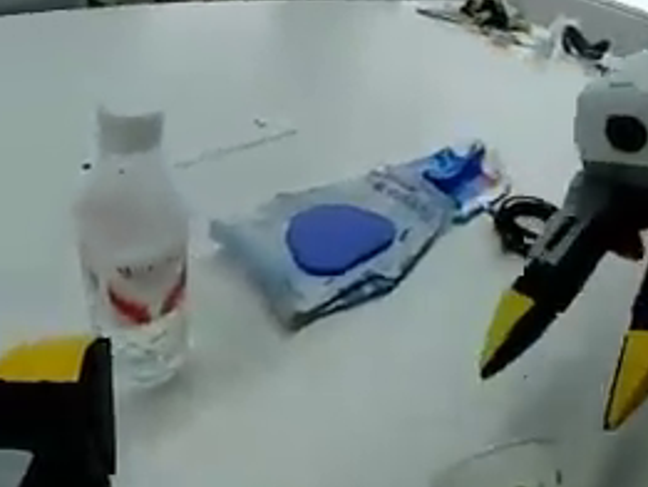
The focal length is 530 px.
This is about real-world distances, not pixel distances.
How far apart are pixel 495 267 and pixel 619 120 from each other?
0.27 metres

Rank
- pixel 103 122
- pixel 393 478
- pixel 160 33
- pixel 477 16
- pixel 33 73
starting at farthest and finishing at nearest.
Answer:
pixel 477 16
pixel 160 33
pixel 33 73
pixel 393 478
pixel 103 122

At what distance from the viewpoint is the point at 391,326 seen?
393 mm

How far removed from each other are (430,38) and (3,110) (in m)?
1.01

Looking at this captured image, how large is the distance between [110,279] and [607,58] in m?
1.72

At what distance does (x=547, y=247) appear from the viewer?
272 mm

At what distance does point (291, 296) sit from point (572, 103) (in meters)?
0.87

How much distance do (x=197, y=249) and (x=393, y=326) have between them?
0.548 ft

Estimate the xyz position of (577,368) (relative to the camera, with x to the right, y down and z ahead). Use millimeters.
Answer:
(192, 108, 372)

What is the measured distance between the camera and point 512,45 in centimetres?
134.6

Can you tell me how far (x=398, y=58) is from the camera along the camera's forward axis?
3.258 feet

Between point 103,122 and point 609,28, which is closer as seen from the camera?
point 103,122

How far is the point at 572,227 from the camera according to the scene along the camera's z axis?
0.27 metres

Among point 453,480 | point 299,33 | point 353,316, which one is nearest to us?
point 453,480

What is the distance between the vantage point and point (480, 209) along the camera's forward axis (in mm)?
554

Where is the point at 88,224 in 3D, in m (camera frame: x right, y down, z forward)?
(-0.116, -0.003, 0.239)

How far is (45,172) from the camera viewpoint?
0.46m

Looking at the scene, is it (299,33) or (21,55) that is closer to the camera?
(21,55)

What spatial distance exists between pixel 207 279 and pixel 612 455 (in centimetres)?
31.9

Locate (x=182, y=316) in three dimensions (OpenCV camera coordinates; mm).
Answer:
(-81, 45, 293)

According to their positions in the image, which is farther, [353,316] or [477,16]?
[477,16]

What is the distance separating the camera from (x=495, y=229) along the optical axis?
0.53 metres

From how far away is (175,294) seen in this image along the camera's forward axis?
0.907ft
